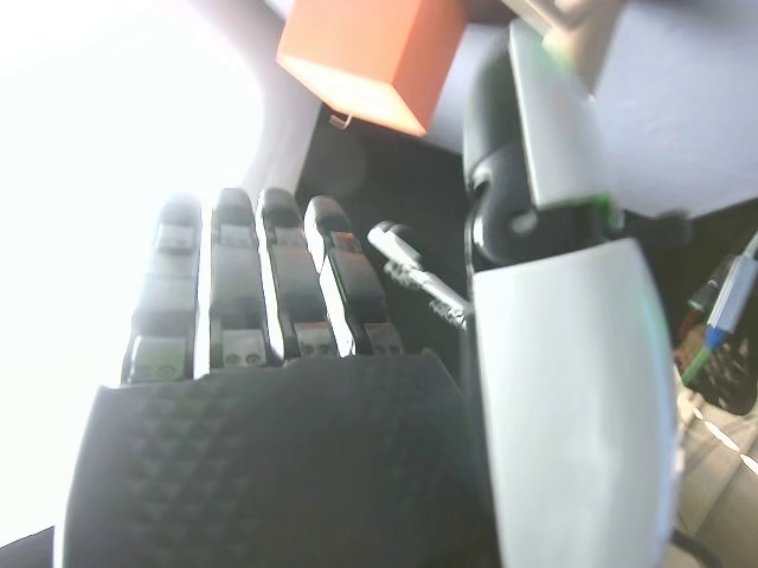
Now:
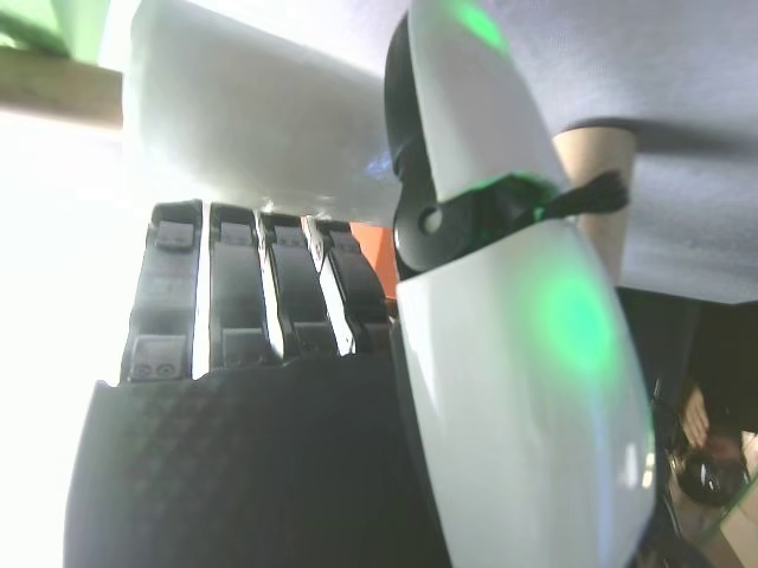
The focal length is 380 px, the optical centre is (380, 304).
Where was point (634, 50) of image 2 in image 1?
out of view
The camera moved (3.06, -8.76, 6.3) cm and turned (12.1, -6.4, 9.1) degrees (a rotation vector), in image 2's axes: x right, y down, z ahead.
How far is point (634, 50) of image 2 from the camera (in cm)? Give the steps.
Match in image 1: out of view, so can't triangulate
Depth by eye ≈ 12.2 cm
